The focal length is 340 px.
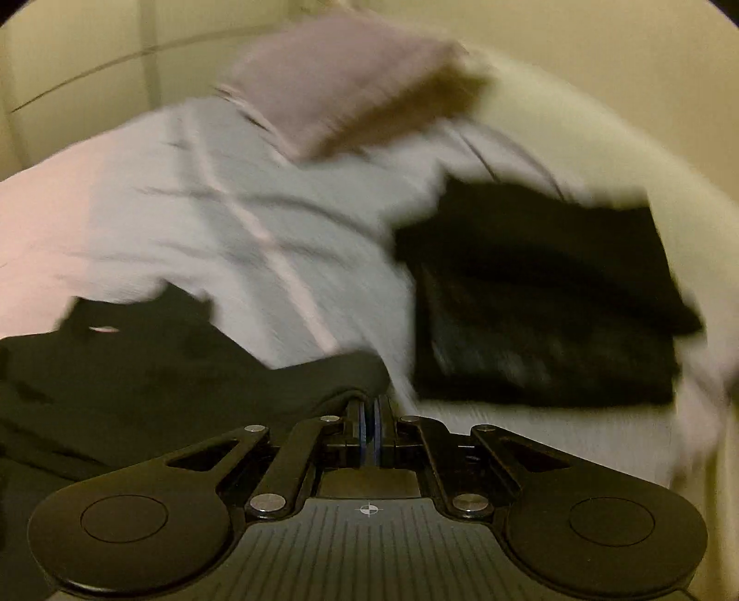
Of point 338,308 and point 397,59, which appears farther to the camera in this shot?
point 397,59

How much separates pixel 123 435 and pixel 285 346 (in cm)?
17.9

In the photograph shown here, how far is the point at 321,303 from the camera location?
366 millimetres

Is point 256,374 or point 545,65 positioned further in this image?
point 545,65

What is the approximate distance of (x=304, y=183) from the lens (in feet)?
1.70

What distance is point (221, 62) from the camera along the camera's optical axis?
1.36 metres

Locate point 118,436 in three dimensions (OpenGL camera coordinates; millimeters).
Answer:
(-210, -97, -228)

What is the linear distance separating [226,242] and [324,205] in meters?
0.15

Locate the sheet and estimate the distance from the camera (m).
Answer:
(208, 222), 0.447 m

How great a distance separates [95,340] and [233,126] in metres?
0.62

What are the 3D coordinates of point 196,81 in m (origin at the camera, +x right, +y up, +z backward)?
(-0.904, 1.302, -1.360)

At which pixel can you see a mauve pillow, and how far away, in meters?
(342,78), 0.590 meters

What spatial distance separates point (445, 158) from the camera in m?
0.60

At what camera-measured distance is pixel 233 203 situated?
1.561 ft

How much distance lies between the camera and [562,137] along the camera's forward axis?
0.57 metres

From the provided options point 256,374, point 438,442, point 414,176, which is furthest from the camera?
point 414,176

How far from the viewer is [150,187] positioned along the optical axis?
50.8cm

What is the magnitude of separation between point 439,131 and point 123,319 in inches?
26.19

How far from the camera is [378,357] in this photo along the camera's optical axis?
314 mm
